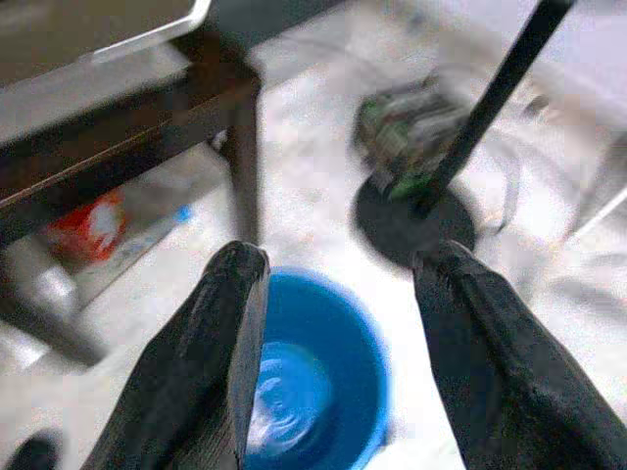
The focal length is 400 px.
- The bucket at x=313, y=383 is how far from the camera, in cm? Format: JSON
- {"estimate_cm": 68}
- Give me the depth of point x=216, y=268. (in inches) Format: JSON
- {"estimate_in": 3}
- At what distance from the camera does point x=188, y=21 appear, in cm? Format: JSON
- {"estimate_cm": 32}
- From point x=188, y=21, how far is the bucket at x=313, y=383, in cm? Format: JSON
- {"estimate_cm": 57}
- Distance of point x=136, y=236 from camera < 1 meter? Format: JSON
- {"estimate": true}
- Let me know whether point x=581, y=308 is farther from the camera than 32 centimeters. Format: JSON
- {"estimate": true}
